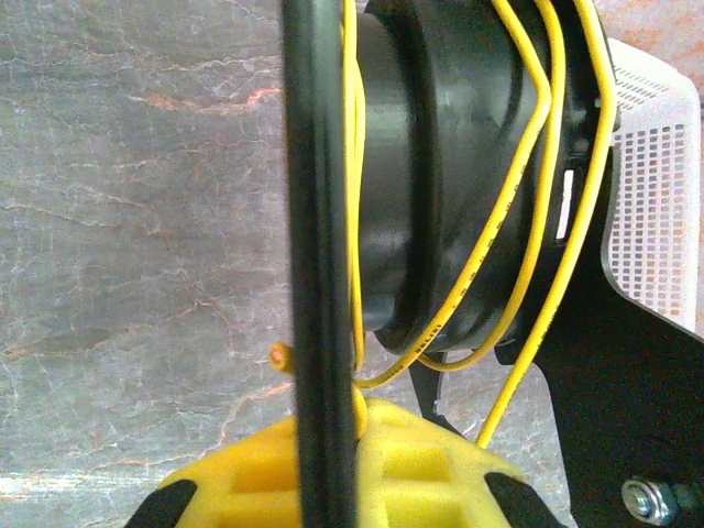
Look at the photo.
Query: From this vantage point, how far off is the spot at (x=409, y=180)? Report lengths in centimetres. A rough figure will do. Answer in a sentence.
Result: The camera sees the spot at (x=409, y=180) at a depth of 10 cm.
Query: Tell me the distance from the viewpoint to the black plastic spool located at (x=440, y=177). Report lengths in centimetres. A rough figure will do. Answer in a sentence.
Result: In this image, the depth of the black plastic spool located at (x=440, y=177) is roughly 9 cm.
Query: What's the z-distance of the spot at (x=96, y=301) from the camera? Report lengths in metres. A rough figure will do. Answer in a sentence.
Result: Relative to the camera, the spot at (x=96, y=301) sits at a depth of 0.32 m.
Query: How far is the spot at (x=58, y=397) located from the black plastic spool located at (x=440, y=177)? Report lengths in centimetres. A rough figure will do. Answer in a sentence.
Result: The distance separating the spot at (x=58, y=397) and the black plastic spool located at (x=440, y=177) is roughly 33 cm.
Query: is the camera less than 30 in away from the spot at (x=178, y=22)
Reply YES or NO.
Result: YES
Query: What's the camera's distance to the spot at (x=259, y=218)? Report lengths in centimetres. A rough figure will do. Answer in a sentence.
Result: In this image, the depth of the spot at (x=259, y=218) is roughly 38 cm.
